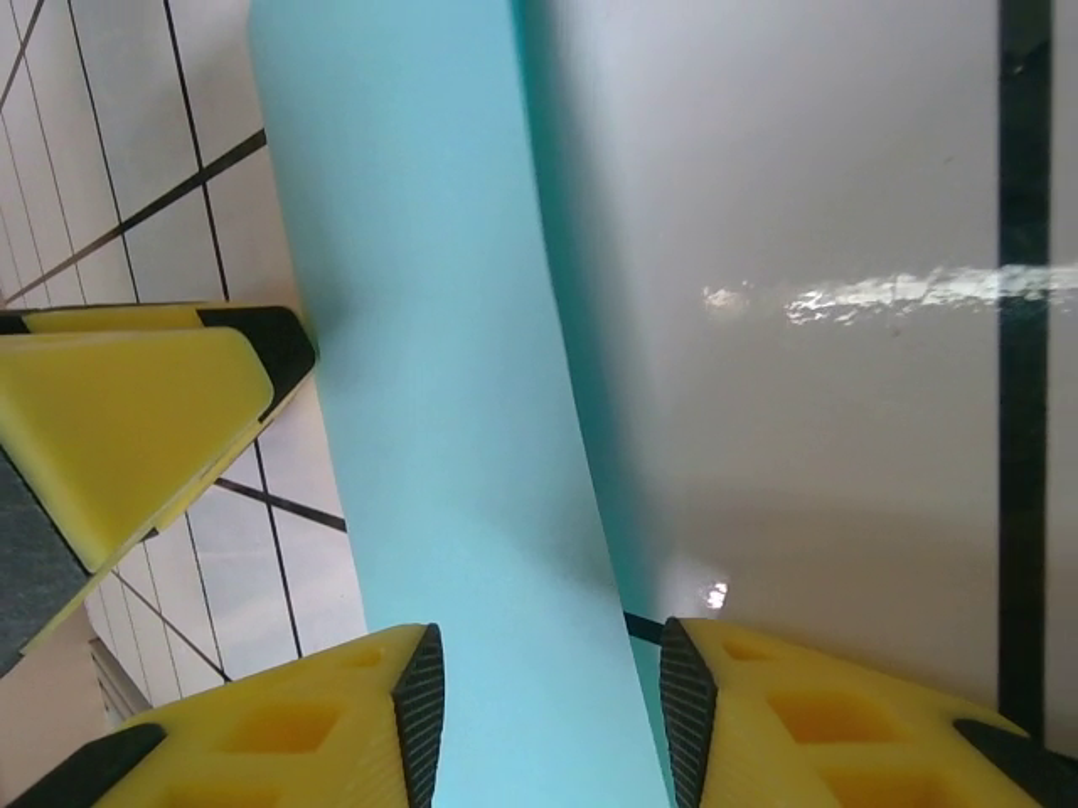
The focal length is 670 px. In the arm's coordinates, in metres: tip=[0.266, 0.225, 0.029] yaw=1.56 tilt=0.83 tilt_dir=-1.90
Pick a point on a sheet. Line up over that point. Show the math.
Sheet: pixel (440, 423)
Going straight down, the gripper lands at: (638, 606)
Gap right in the picture: about -0.048 m
Gap up in the picture: about 0.021 m
Picture right, in the arm's axes = (cos(yaw), sin(yaw)) = (cos(1.56), sin(1.56)) = (0.011, 1.000)
Picture up, in the arm's axes = (-sin(yaw), cos(yaw)) = (-1.000, 0.011)
Move = gap right * picture right + gap up * picture up = -0.048 * (0.011, 1.000) + 0.021 * (-1.000, 0.011) = (-0.022, -0.048) m
Target = tip + move = (0.266, 0.225) + (-0.022, -0.048) = (0.244, 0.177) m
Distance to move = sqrt((-0.022)^2 + (-0.048)^2) = 0.053 m
Lined up to begin with (within 0.02 m)? 0.053 >= 0.02, so no
